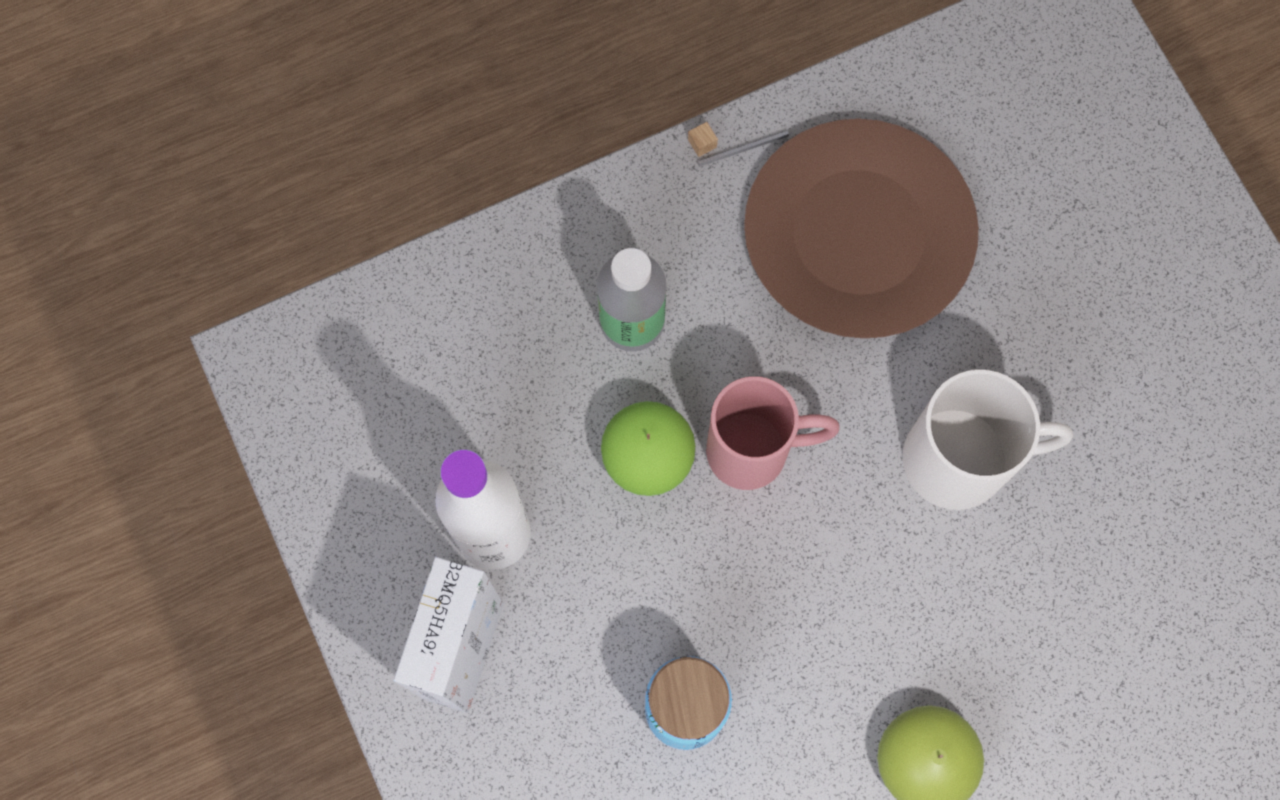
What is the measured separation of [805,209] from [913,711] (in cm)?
43.2

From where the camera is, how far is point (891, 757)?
3.975 feet

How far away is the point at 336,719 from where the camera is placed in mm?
2083

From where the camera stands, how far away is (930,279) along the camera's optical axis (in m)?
1.360

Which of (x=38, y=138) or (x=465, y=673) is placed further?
(x=38, y=138)

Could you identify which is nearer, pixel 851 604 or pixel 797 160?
pixel 851 604

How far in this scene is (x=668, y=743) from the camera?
48.70 inches

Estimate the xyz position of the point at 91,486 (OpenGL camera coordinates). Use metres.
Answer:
(-0.731, -0.115, -2.163)

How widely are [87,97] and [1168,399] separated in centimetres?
161.7

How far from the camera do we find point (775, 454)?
1224mm

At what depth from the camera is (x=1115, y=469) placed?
1329 millimetres

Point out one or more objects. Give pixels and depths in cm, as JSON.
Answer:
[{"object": "bottle", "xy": [482, 510], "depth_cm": 114.5}]

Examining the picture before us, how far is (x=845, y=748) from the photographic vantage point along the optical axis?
1271mm

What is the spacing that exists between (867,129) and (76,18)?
4.662ft

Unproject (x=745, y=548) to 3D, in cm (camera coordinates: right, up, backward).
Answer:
(8.5, -12.0, -131.2)

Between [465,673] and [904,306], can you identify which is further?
[904,306]

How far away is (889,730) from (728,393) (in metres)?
0.283

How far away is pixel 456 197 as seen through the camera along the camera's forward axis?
226.8cm
